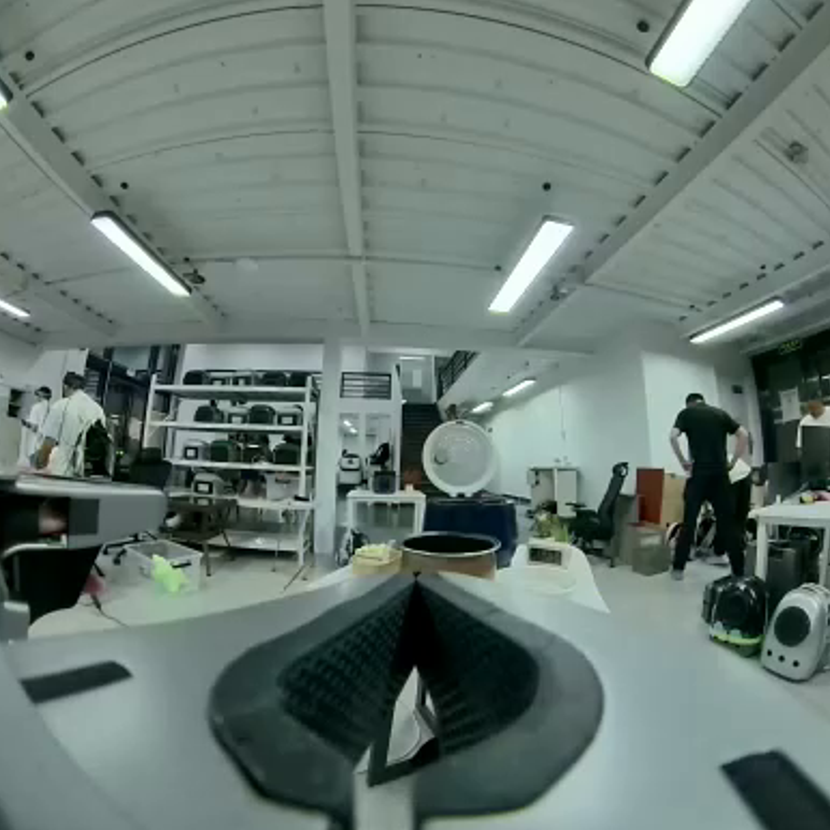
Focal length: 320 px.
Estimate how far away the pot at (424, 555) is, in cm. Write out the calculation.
Real size: about 19.1 cm
Edges: (402, 551), (494, 557)
Size in pixels = sqrt((494 - 402)^2 + (557 - 551)^2) = 92 px
Distance from the camera = focal length * real size / size in pixels = 320 * 19.1 / 92 = 66.4 cm
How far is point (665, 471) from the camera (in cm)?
318.9
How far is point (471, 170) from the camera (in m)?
1.780
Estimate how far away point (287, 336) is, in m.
3.926
